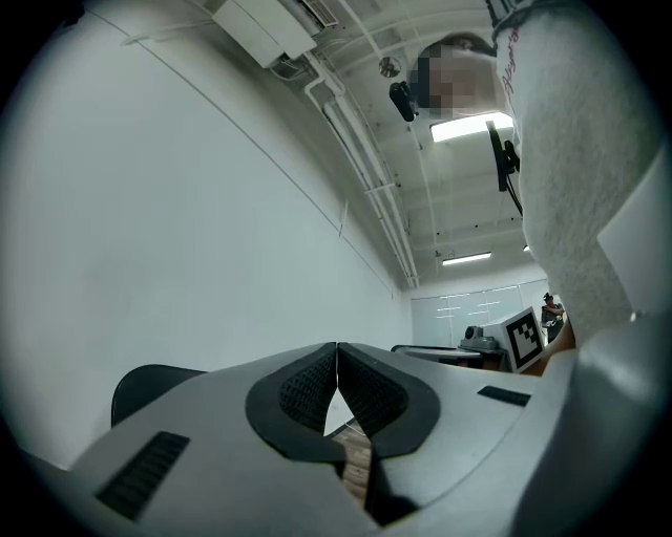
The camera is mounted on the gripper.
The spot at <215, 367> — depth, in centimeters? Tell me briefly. Relative to the camera, the spot at <215, 367> sits at a depth of 51.1 centimeters.
